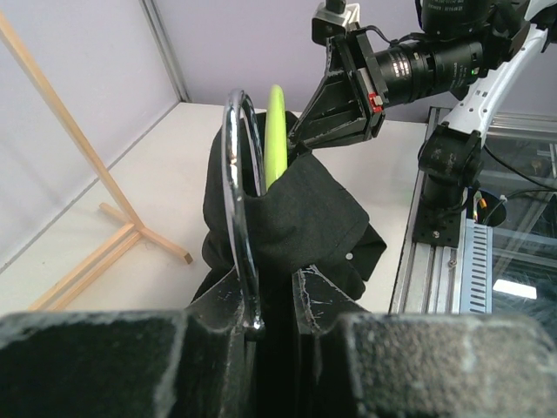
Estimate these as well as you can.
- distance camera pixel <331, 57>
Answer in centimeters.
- 33.8 cm
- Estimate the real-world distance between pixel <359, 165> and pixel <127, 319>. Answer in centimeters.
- 71.0 cm
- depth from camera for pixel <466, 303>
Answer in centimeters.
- 47.6 cm
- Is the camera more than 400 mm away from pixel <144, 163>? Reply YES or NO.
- YES
